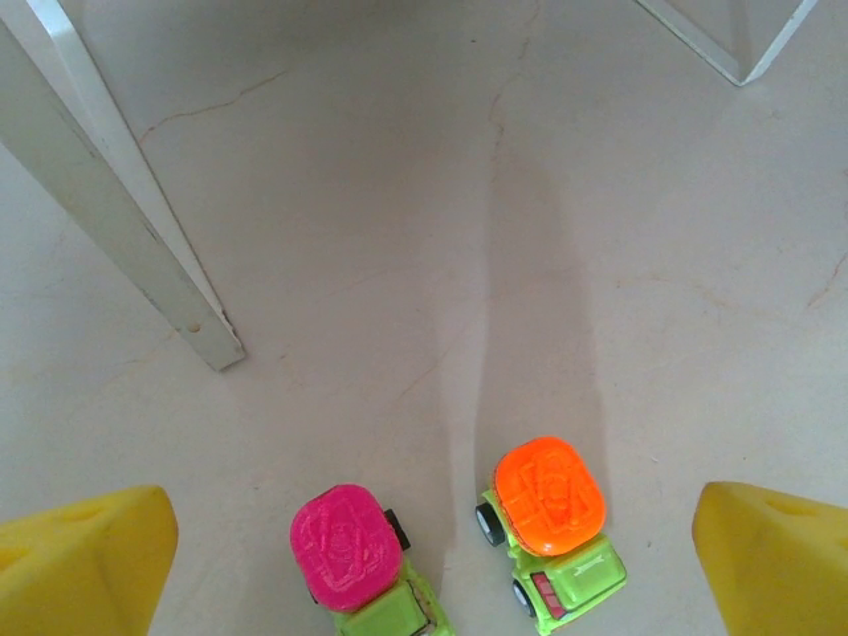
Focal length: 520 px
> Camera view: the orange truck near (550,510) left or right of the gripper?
The answer is right.
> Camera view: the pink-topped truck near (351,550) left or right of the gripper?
The answer is left.
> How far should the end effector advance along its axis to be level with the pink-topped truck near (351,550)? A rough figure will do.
Still 24 mm.
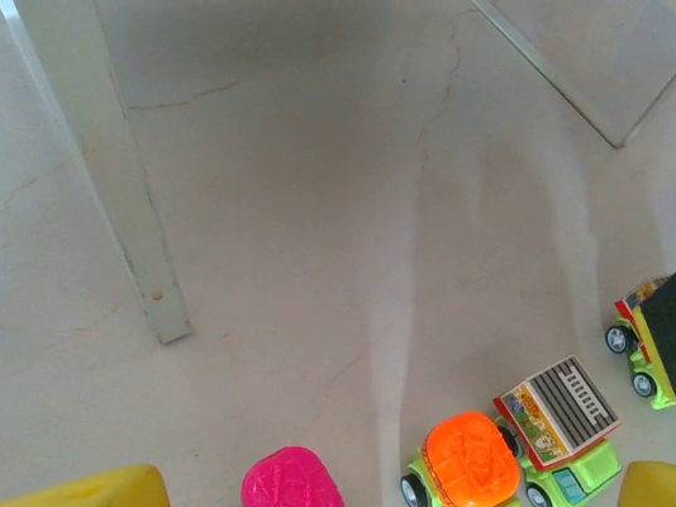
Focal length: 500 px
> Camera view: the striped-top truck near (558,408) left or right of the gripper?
The answer is right.
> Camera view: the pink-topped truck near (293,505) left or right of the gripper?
The answer is left.
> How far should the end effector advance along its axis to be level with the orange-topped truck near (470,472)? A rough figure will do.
Still 44 mm.
